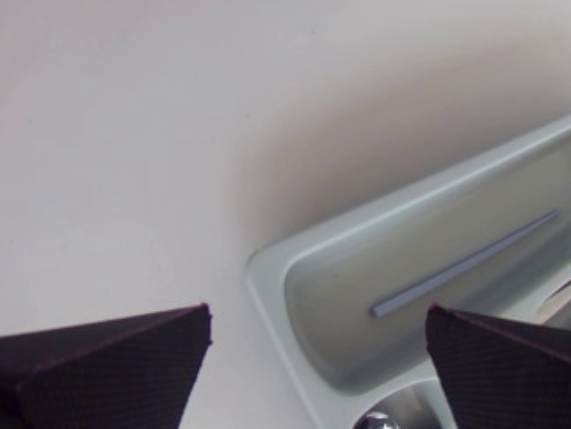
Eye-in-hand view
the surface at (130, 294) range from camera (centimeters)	20.2
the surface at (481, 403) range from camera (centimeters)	7.4
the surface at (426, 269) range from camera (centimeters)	23.3
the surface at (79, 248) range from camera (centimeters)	20.2
